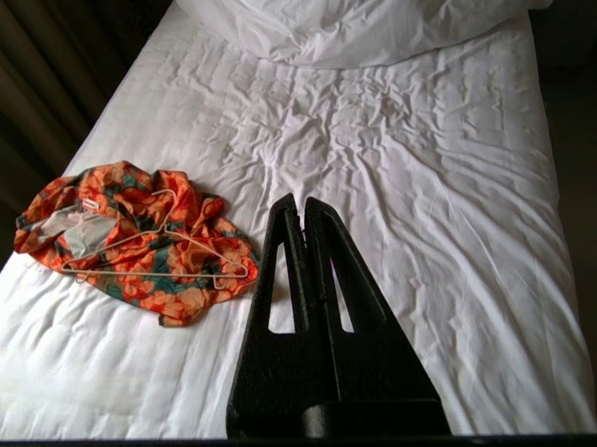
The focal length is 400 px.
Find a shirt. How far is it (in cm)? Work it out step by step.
Position in the image: (134, 243)
Edge pixels: (113, 297), (176, 171)
Size in pixels = sqrt((176 - 113)^2 + (297 - 171)^2) = 141 px
Real size ≈ 30.9 cm
Distance = focal length * real size / size in pixels = 400 * 30.9 / 141 = 87.7 cm
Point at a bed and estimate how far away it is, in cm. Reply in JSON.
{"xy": [431, 187], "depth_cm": 82.2}
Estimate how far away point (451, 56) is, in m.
1.033
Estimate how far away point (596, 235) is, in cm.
137.2
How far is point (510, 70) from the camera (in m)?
0.971
